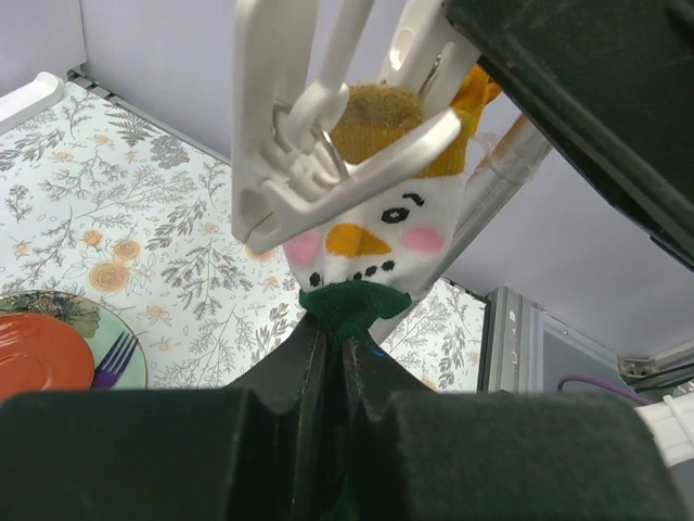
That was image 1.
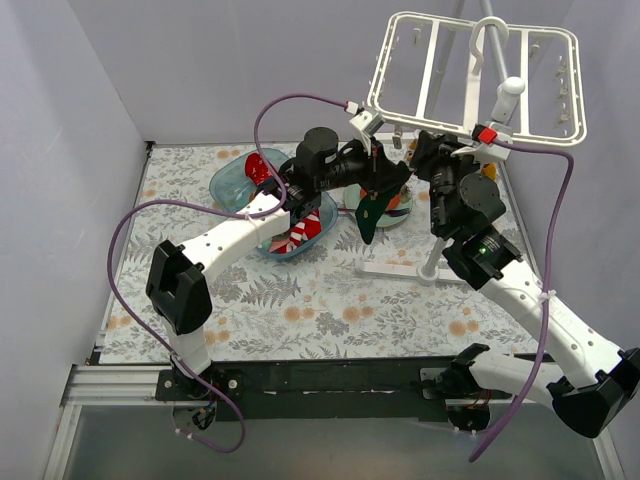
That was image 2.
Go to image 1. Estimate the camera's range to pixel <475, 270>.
approx. 69.1 centimeters
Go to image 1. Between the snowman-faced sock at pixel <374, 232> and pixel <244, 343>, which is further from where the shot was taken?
pixel <244, 343>
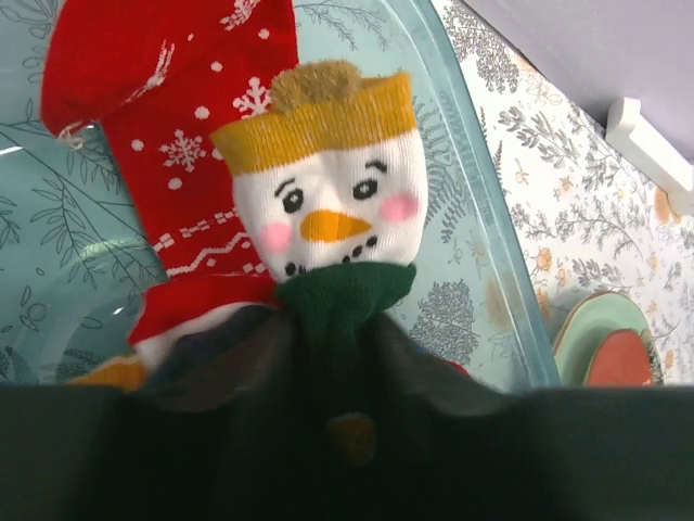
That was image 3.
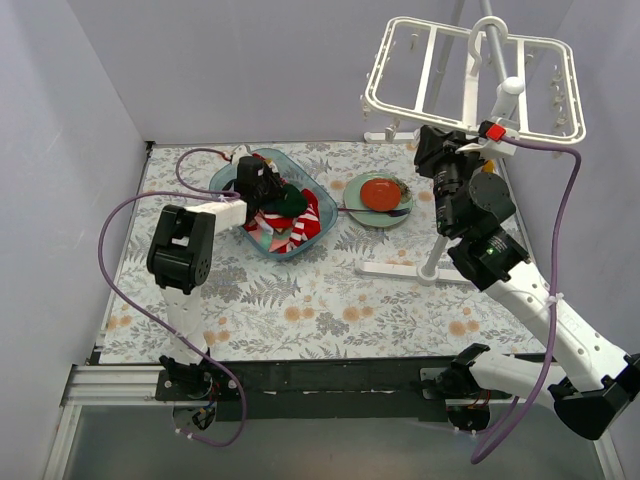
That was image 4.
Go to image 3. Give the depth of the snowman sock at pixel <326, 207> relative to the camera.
approx. 11.1 centimeters
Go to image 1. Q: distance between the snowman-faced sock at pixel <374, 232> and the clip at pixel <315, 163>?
approx. 2.4 centimeters
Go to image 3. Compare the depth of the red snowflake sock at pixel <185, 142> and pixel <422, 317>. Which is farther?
pixel <422, 317>
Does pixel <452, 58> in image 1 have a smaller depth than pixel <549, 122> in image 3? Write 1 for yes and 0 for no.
1
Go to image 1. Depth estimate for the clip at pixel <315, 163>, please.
approx. 10.3 centimeters
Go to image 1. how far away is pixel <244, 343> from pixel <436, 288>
approx. 31.1 centimeters
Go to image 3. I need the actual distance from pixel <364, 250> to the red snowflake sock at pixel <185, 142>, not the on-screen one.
approx. 8.7 centimeters
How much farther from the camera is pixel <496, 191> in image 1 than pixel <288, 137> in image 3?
9.6 centimeters
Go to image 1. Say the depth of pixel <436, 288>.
approx. 65.1 centimeters
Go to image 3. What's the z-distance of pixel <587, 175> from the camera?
approx. 36.0 centimeters
